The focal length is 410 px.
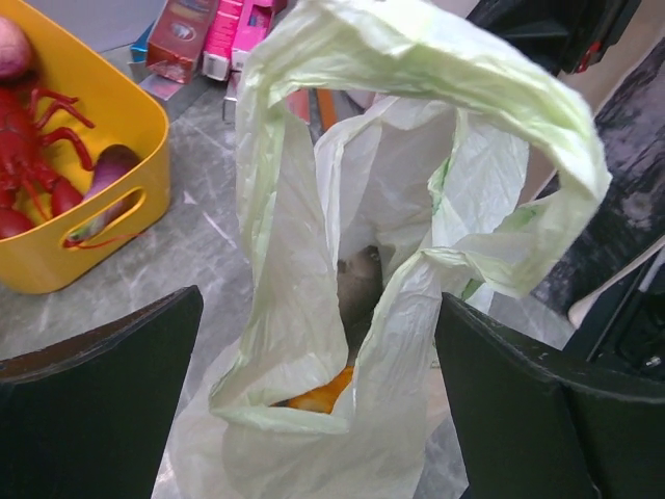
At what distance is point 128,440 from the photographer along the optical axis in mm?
99

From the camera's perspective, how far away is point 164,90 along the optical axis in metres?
0.51

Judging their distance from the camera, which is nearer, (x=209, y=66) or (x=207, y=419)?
(x=207, y=419)

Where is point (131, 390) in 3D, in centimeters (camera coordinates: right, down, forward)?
(-4.9, 3.4, 10.0)

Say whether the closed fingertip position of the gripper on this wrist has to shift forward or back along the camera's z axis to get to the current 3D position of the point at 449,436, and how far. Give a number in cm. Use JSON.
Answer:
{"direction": "forward", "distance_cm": 24.3}

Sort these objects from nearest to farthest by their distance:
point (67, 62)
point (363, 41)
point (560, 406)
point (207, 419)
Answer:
point (560, 406) < point (363, 41) < point (207, 419) < point (67, 62)

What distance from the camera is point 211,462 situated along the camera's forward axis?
0.34m

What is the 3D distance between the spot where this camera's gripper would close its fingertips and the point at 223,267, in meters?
0.31

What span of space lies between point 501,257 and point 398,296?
0.04 meters

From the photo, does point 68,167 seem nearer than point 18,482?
No

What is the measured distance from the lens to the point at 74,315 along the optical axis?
1.253 ft

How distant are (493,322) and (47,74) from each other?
1.841 ft

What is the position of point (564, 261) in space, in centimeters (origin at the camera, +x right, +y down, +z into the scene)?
(27.9, 1.1, 48.1)

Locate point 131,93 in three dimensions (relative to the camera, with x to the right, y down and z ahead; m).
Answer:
(-0.197, -0.157, 0.398)

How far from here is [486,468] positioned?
9.7 centimetres

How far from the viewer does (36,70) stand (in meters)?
0.46

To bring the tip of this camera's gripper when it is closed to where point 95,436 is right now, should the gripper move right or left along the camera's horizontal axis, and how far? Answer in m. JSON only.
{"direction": "left", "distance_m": 0.044}

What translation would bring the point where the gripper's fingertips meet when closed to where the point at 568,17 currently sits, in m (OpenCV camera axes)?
(0.145, -0.155, 0.085)

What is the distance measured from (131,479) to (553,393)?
3.91 inches

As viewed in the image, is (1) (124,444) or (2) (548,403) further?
(1) (124,444)

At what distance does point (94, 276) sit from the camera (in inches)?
15.97

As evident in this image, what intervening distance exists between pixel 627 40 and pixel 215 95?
47.5cm

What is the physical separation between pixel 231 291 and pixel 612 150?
0.40 meters

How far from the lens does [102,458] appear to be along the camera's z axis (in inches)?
3.46

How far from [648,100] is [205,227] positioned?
447 mm

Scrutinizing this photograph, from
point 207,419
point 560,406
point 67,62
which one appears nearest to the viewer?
point 560,406

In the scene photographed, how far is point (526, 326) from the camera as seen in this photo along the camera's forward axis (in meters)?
0.47
